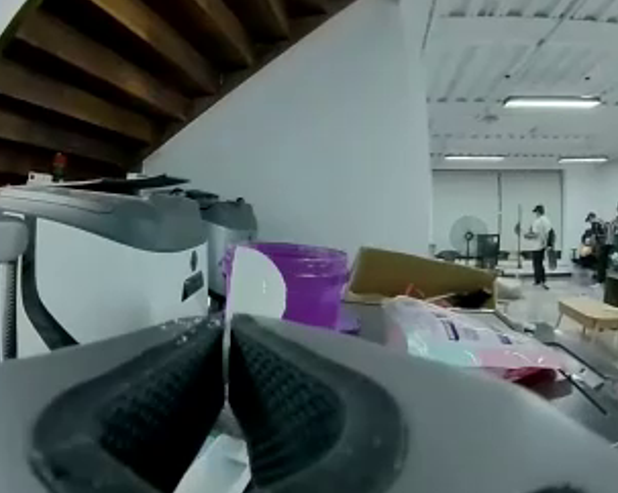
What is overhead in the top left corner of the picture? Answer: The underside of a wooden staircase
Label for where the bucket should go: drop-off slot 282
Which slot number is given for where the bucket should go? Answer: The bucket should go to drop-off slot 282.
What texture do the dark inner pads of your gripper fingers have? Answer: A bumpy, grid-like texture
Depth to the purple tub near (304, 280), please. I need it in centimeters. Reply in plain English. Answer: 35.7 centimeters from the camera.
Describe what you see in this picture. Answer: Your gripper is in front of a cluttered work surface with a purple bucket, an open cardboard box and a plastic package, beside a white and grey machine under wooden stairs, with people standing in a bright room in the background.
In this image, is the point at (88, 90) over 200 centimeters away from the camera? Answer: Nope
